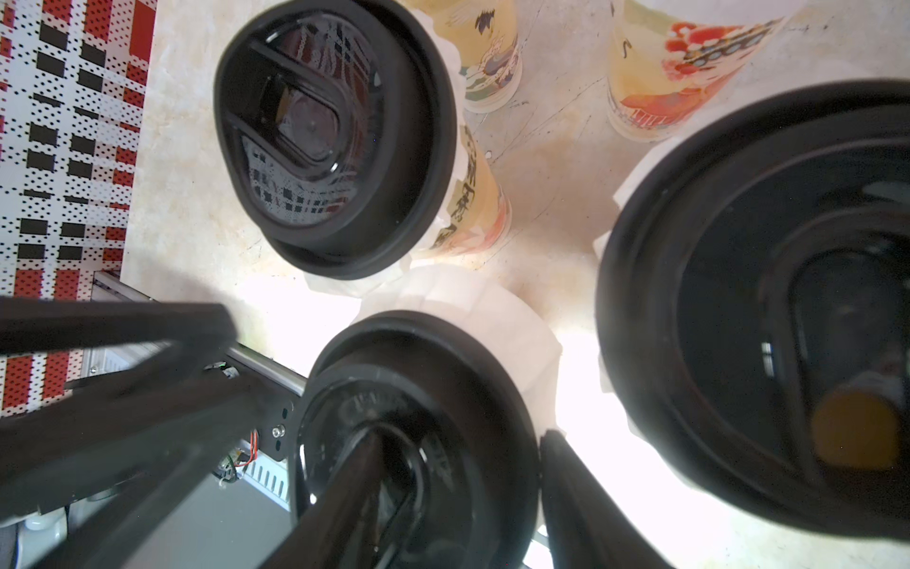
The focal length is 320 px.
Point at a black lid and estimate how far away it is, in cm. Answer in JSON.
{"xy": [336, 117], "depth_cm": 9.9}
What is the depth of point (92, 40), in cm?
40.8
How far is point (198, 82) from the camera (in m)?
0.392
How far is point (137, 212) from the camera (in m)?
0.438
